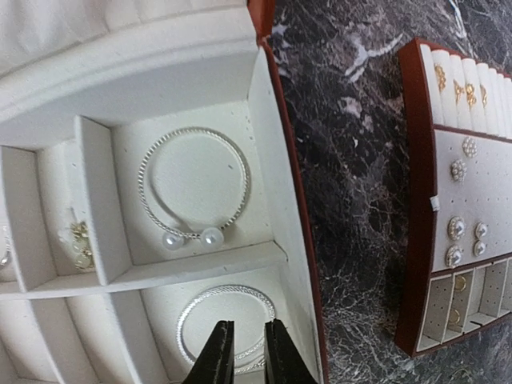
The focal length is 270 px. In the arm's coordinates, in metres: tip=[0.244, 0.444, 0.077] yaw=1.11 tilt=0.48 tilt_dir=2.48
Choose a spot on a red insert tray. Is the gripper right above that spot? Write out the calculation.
Red insert tray: at (416, 199)
Where the gripper would land: (240, 289)
Offset right in the image ≈ 0.111 m
Offset up in the image ≈ 0.048 m
Image right, in the arm's axes = (cos(yaw), sin(yaw)) = (cos(1.11), sin(1.11)) = (0.445, 0.896)
Image up, in the arm's axes = (-sin(yaw), cos(yaw)) = (-0.896, 0.445)
Move = offset right × image right + offset up × image up = 0.111 × (0.445, 0.896) + 0.048 × (-0.896, 0.445) = (0.006, 0.121) m
Target = tip + move = (0.244, 0.444) + (0.006, 0.121) = (0.250, 0.565) m
Length of the move = √(0.006² + 0.121²) = 0.121 m
Lined up (within 0.02 m)? 0.121 ≥ 0.02, so no
